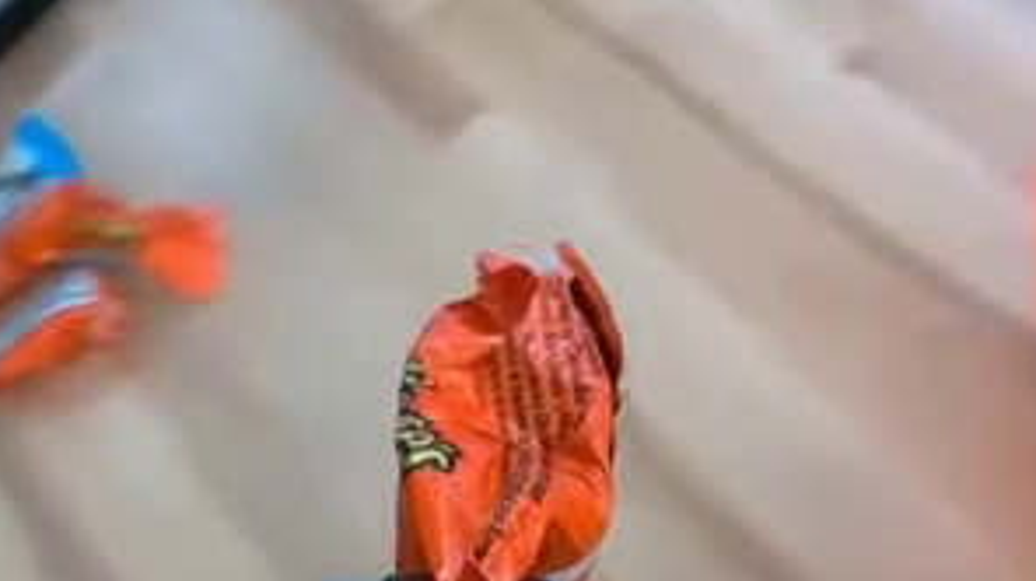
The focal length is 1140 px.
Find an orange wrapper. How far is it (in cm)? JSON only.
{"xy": [481, 572], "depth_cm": 10.2}
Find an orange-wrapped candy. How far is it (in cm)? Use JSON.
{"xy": [509, 439], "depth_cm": 11.2}
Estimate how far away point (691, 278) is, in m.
0.377
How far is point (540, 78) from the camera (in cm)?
42.0
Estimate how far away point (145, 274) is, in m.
0.455
